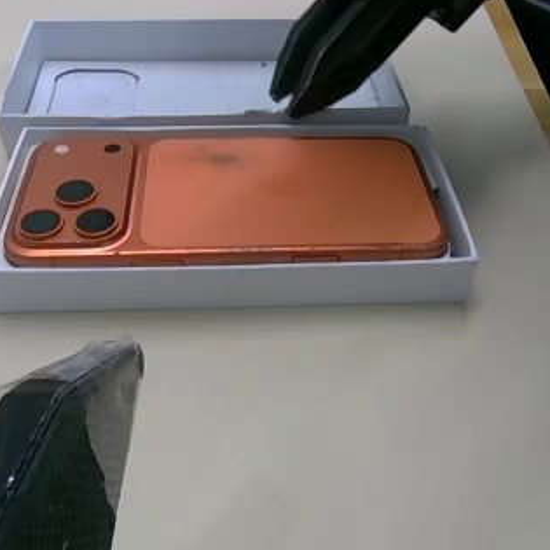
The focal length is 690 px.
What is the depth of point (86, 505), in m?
0.076
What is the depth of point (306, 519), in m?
0.186
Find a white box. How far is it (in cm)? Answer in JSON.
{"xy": [11, 287], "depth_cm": 22.7}
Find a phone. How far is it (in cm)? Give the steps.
Location: (135, 198)
Edges: (16, 199), (433, 199)
Apparent span = 433 - 16 = 417 px
Real span ~ 15.7 cm
Distance from the camera = focal length * real span / apparent span = 690 * 15.7 / 417 = 26.0 cm
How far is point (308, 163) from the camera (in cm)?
27.9
